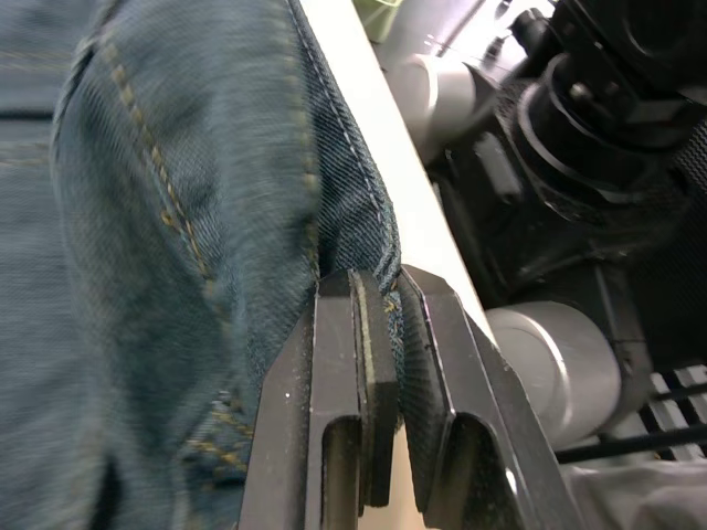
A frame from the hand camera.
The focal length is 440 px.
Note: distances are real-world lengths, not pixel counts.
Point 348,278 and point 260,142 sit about 3.9cm from each other.
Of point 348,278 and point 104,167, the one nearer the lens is point 348,278.
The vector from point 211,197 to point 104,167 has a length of 3.4cm.
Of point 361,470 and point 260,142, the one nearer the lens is point 361,470.
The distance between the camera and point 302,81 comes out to 10.0cm.
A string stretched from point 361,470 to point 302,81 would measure 8.2cm.
